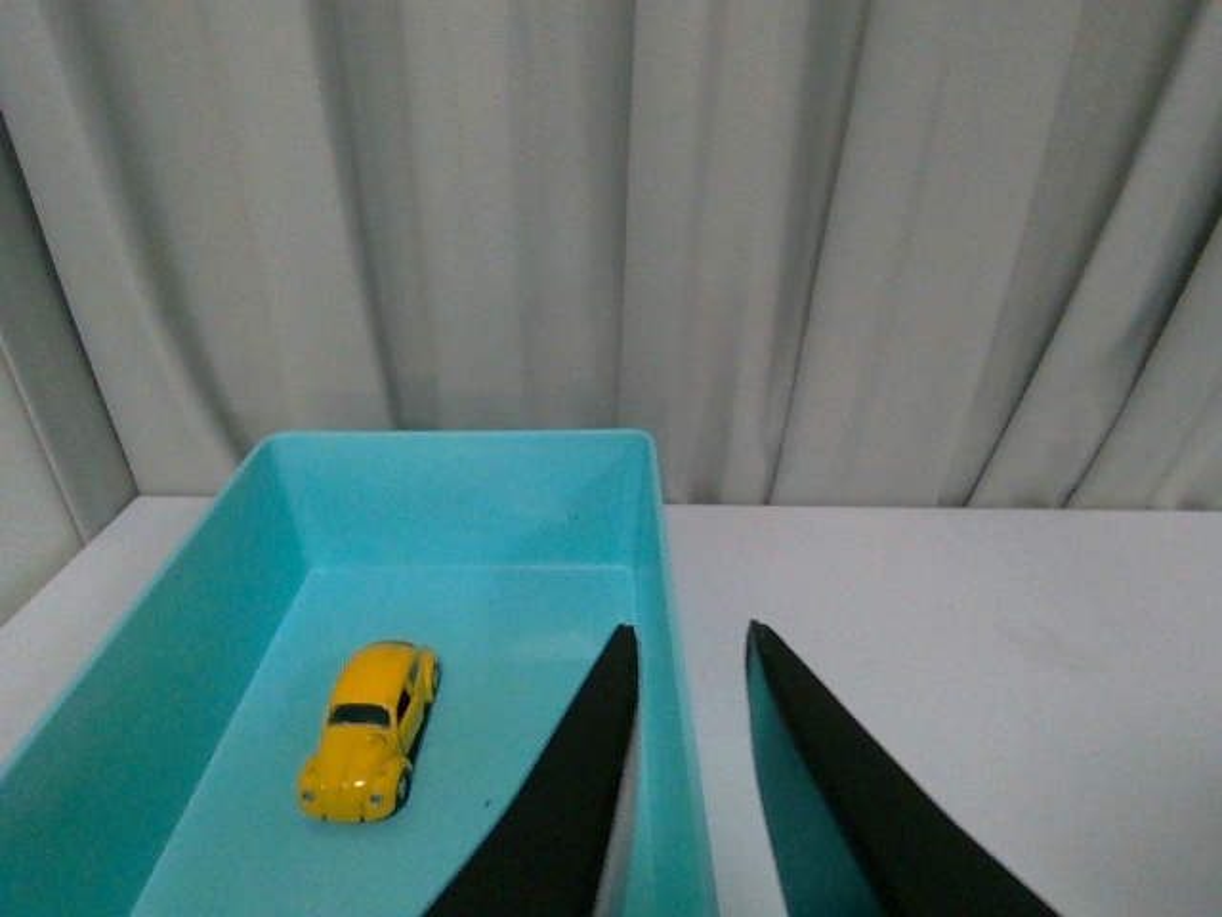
how long is the thing, the glossy yellow beetle toy at pixel 373,730
Tell me briefly.
=> I make the glossy yellow beetle toy at pixel 373,730 about 89 mm.
What gripper opening do I need for the glossy yellow beetle toy at pixel 373,730? Tell me briefly.
=> Maybe 43 mm.
How far does the camera sit from the glossy yellow beetle toy at pixel 373,730? Tell me briefly.
=> It's 362 mm away.
